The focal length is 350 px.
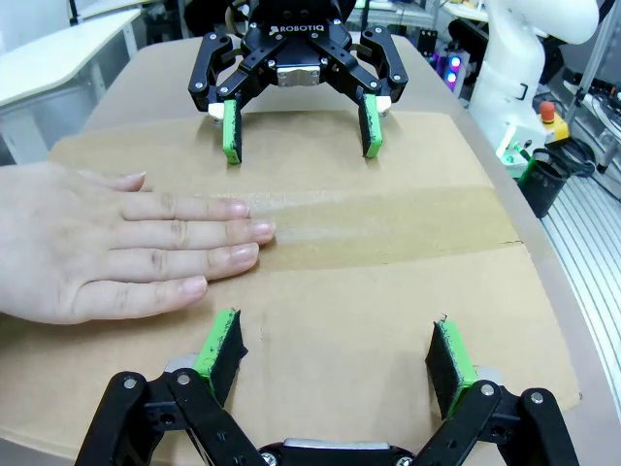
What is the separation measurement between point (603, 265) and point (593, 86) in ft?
1.810

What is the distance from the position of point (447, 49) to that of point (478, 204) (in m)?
1.937

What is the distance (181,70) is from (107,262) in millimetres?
541

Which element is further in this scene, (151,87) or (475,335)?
(151,87)

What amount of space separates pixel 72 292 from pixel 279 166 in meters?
0.146

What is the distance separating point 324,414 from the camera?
12.5 centimetres

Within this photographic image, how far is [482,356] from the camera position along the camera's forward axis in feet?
0.460

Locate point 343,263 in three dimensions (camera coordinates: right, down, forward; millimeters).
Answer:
(17, 13, 177)

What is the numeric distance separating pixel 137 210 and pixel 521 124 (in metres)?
0.649

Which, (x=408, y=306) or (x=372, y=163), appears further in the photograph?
(x=372, y=163)

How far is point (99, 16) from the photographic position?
1.150m

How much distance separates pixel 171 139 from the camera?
242mm

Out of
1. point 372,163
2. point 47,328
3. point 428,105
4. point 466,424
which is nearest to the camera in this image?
point 466,424

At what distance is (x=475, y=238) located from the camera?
0.190 metres

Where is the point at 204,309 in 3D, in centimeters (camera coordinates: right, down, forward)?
(-5.1, 3.4, 16.0)

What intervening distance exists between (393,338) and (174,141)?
0.202 meters

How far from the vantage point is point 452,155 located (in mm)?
237

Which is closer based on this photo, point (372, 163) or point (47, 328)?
point (47, 328)

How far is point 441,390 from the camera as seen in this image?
115 mm

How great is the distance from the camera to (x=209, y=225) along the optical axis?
0.570 ft

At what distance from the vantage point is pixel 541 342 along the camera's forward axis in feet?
0.468

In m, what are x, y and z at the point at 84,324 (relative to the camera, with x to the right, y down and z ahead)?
(-0.114, 0.044, 0.148)

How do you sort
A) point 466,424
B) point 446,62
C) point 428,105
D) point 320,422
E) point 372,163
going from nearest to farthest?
point 466,424, point 320,422, point 372,163, point 428,105, point 446,62
